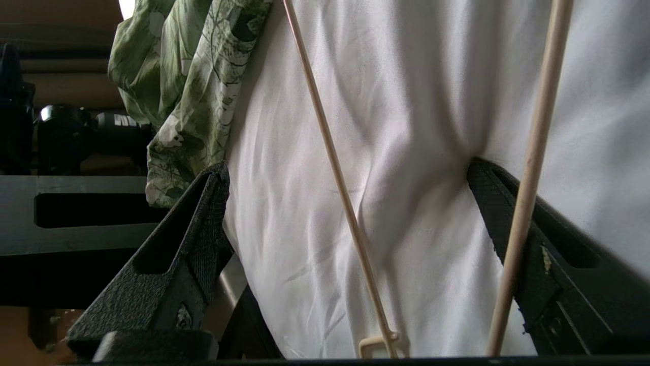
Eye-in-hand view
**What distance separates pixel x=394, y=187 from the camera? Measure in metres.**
0.136

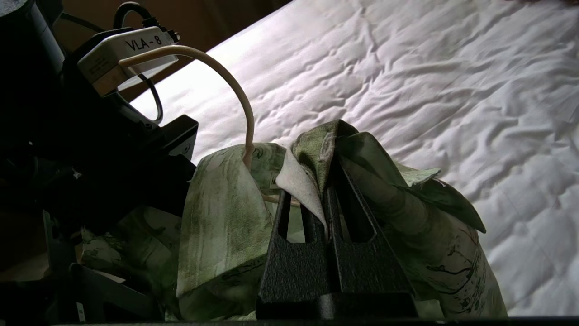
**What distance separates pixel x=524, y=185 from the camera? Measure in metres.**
0.443

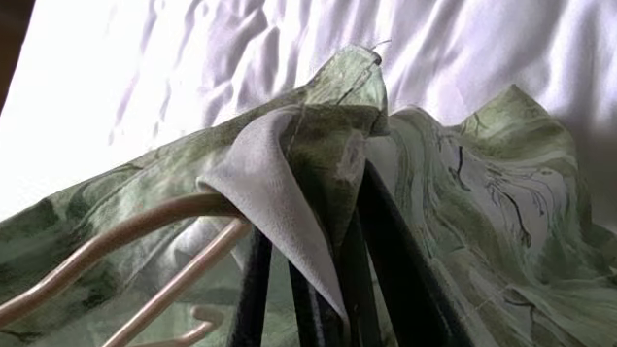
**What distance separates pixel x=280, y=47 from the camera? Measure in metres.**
0.523

